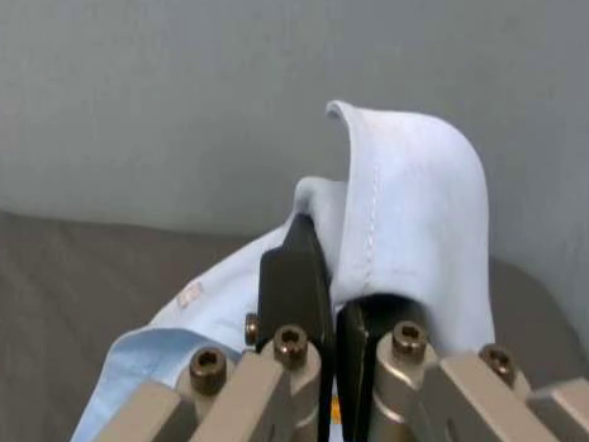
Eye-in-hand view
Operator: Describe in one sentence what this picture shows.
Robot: A robotic gripper with black fingers is pinching a piece of light blue fabric with a stitched edge, in front of a plain grey backdrop.
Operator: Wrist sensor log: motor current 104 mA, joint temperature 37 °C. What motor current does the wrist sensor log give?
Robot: 104 mA
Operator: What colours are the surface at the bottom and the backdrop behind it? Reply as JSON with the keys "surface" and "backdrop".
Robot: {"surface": "dark greyish brown", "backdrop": "grey"}
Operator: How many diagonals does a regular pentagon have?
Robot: A regular pentagon has five diagonals.
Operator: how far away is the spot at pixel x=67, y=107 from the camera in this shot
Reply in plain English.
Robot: It's about 44.8 centimeters away.
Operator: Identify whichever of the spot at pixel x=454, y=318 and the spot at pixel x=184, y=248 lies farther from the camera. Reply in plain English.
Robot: Looks like the spot at pixel x=184, y=248.
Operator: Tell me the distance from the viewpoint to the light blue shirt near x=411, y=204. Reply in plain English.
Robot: Around 12.1 centimeters.
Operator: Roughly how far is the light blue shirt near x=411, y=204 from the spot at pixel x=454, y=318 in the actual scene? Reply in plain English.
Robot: They're about 2.9 centimeters apart.
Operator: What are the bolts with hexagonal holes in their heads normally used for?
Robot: They are used to fasten mechanical parts firmly together.
